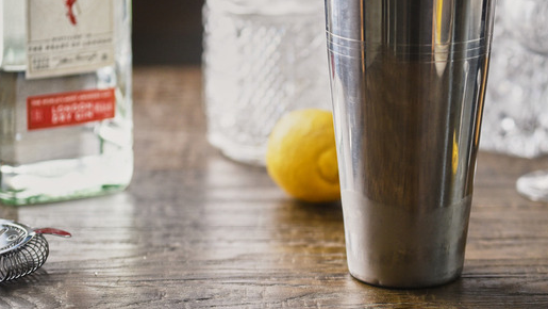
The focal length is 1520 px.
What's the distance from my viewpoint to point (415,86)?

83 cm.

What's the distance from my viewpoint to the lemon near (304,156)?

100 cm.

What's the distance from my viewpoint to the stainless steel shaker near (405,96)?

83 cm.

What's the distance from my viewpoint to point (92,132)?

103 cm.

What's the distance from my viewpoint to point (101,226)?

97 cm.

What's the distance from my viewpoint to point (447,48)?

83 cm.

